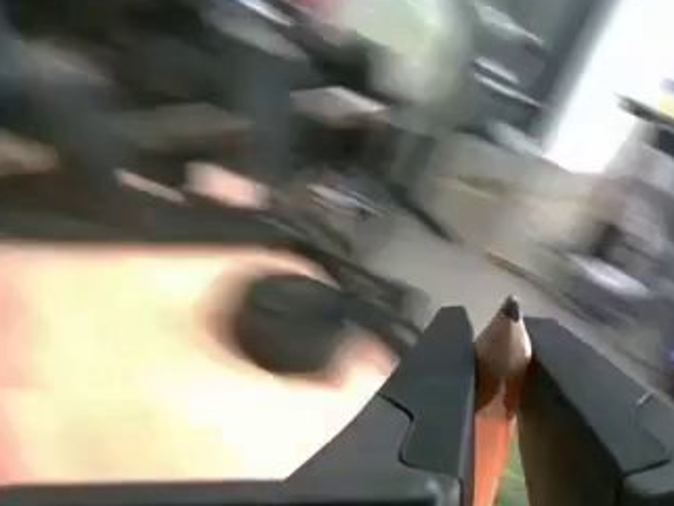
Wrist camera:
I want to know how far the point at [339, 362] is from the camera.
The camera is 60 cm from the point at [339, 362].

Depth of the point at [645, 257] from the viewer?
337 cm.

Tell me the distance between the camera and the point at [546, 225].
407 cm or so.

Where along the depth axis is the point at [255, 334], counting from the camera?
Estimated at 56 cm.

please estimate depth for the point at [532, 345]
The depth is 9 cm.

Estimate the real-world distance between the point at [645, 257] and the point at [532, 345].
Looks like 364 cm.

